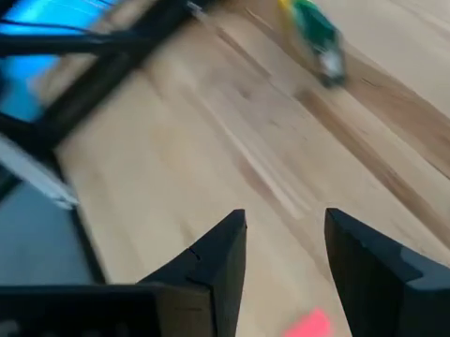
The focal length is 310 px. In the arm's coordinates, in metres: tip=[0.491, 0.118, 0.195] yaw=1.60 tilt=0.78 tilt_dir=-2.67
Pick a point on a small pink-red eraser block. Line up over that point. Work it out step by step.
Small pink-red eraser block: at (314, 319)
Going straight down, the gripper lands at: (356, 254)
Error right in the picture: about -0.042 m
Error up in the picture: about -0.057 m
Picture right, in the arm's axes = (cos(yaw), sin(yaw)) = (cos(1.60), sin(1.60)) = (-0.029, 1.000)
Picture up, in the arm's axes = (-sin(yaw), cos(yaw)) = (-1.000, -0.029)
Move = error right * picture right + error up * picture up = -0.042 * (-0.029, 1.000) + (-0.057) * (-1.000, -0.029) = (0.058, -0.040) m
New position = tip + move = (0.491, 0.118) + (0.058, -0.040) = (0.549, 0.078) m
Distance to move = sqrt(0.058^2 + (-0.040)^2) = 0.070 m
Lined up already (within 0.02 m)? 0.070 >= 0.02, so no
